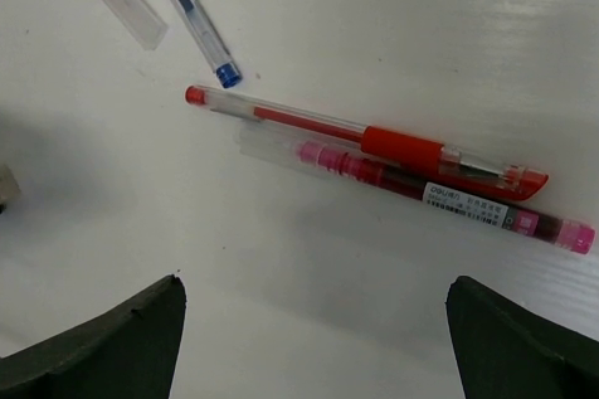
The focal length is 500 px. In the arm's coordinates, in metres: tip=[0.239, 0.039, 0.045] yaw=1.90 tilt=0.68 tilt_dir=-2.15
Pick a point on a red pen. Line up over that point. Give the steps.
Red pen: at (434, 159)
Where the gripper would land: (384, 224)
Gap right in the image ≈ 0.021 m
Gap up in the image ≈ 0.030 m
Image right, in the arm's axes = (cos(yaw), sin(yaw)) = (cos(1.90), sin(1.90)) = (-0.323, 0.946)
Image up, in the arm's axes = (-sin(yaw), cos(yaw)) = (-0.946, -0.323)
Move = gap right × image right + gap up × image up = 0.021 × (-0.323, 0.946) + 0.030 × (-0.946, -0.323) = (-0.035, 0.010) m
New position = tip + move = (0.239, 0.039) + (-0.035, 0.010) = (0.204, 0.049) m
Length of the move = √((-0.035)² + 0.010²) = 0.036 m
Lined up before moving (within 0.02 m)? 0.036 ≥ 0.02, so no
